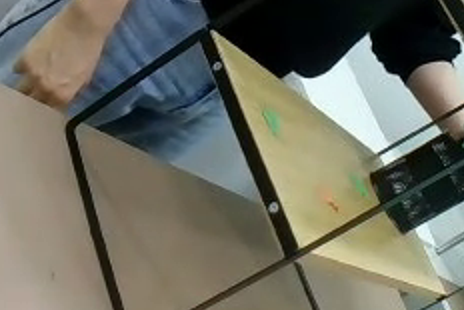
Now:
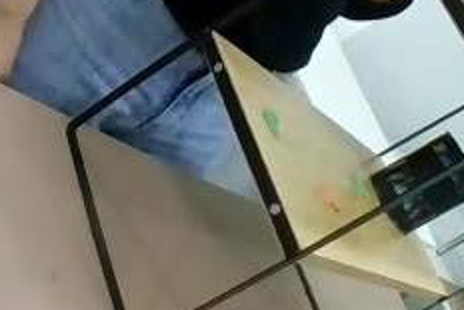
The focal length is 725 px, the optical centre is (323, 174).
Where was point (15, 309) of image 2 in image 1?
[14, 309]
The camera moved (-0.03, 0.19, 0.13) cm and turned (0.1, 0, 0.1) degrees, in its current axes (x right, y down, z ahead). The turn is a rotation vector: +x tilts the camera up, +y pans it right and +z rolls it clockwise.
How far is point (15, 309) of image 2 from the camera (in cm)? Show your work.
Same point in image 1: (14, 309)
Lens distortion: too large to triangulate
Estimated depth ≈ 54.8 cm
